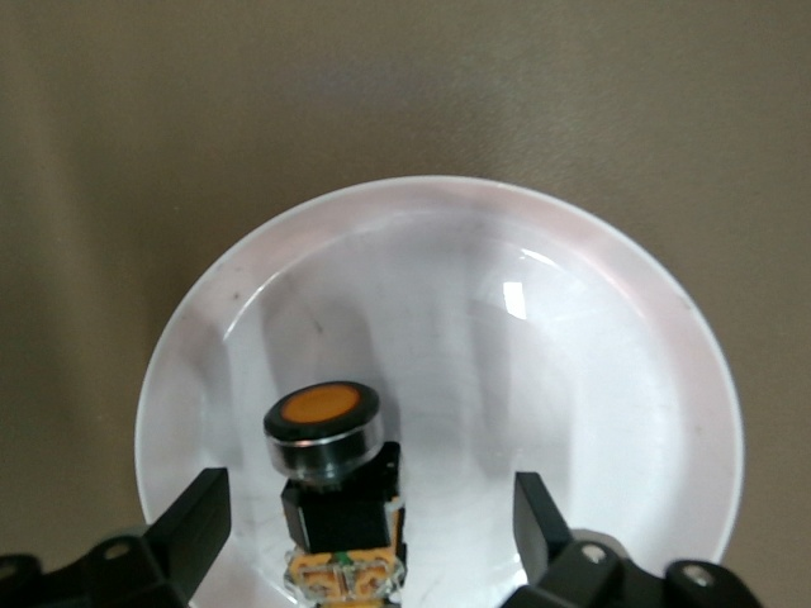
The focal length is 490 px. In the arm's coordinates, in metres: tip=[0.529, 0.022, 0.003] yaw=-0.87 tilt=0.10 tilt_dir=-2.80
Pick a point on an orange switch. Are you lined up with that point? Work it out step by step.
Orange switch: pixel (331, 488)
Going straight down, the gripper lands at: (376, 484)
Gap right in the picture ≈ -0.011 m
Gap up in the picture ≈ 0.013 m
Picture right, in the arm's axes = (cos(yaw), sin(yaw)) = (cos(-0.87), sin(-0.87)) = (0.645, -0.764)
Picture up, in the arm's axes = (-sin(yaw), cos(yaw)) = (0.764, 0.645)
Move = gap right × picture right + gap up × picture up = -0.011 × (0.645, -0.764) + 0.013 × (0.764, 0.645) = (0.003, 0.017) m
Target = tip + move = (0.529, 0.022) + (0.003, 0.017) = (0.532, 0.039) m
Length of the move = √(0.003² + 0.017²) = 0.017 m
Lined up (within 0.02 m)? 0.017 < 0.02, so yes
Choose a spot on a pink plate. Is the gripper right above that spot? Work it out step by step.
Pink plate: pixel (570, 328)
Going straight down, the gripper lands at: (376, 484)
Gap right in the picture ≈ 0.061 m
Gap up in the picture ≈ 0.054 m
Picture right, in the arm's axes = (cos(yaw), sin(yaw)) = (cos(-0.87), sin(-0.87)) = (0.645, -0.764)
Picture up, in the arm's axes = (-sin(yaw), cos(yaw)) = (0.764, 0.645)
Move = gap right × picture right + gap up × picture up = 0.061 × (0.645, -0.764) + 0.054 × (0.764, 0.645) = (0.081, -0.012) m
Target = tip + move = (0.529, 0.022) + (0.081, -0.012) = (0.610, 0.010) m
Length of the move = √(0.081² + (-0.012)²) = 0.082 m
Lined up (within 0.02 m)? 0.082 ≥ 0.02, so no
